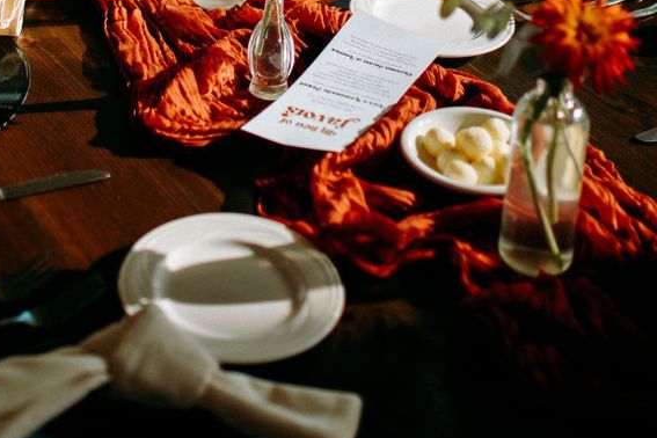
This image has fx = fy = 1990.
lens-to-white ceramic dish @ (234, 284) distance	1.45 meters
the glass bud vase @ (545, 180) / the white ceramic dish @ (234, 284) larger	The white ceramic dish
required jaw opening for the glass bud vase @ (545, 180)	0.05 meters
the silver fork @ (28, 318) distance from the white ceramic dish @ (234, 284)	0.15 meters
